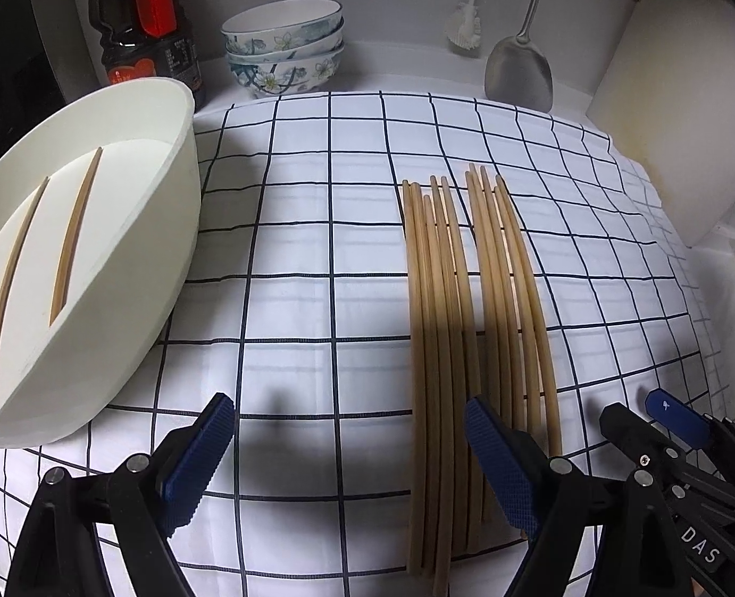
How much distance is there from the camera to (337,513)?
4.83 inches

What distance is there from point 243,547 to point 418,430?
0.101m

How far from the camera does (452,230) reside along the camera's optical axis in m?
0.207

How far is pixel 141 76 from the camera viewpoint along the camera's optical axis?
0.197 meters

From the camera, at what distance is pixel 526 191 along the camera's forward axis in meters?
0.244

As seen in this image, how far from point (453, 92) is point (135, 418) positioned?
44.5cm

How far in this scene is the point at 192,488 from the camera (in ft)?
0.221

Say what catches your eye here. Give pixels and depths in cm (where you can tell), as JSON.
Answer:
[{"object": "metal spatula", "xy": [518, 72], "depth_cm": 26.3}, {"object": "cream oval tub", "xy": [148, 252], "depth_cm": 10.9}, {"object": "dark sauce bottle", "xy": [148, 24]}, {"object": "brush", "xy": [467, 18]}, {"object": "pale cutting board", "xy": [680, 87]}, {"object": "white checked cloth", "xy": [308, 252], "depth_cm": 19.0}]

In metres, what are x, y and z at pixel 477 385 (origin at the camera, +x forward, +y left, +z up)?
(0.156, -0.056, -0.043)

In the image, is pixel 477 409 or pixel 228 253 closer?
pixel 477 409

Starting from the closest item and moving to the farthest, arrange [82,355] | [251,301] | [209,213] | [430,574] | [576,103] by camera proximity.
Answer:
[82,355], [430,574], [251,301], [209,213], [576,103]

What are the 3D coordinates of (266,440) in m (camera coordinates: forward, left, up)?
(0.136, 0.046, -0.065)

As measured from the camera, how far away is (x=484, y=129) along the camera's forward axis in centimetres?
26.9

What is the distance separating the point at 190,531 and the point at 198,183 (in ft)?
0.608

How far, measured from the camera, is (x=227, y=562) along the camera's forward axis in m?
0.102

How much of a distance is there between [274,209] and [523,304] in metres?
0.169

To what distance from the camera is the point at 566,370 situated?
16.8cm

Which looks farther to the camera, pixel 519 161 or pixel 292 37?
pixel 519 161
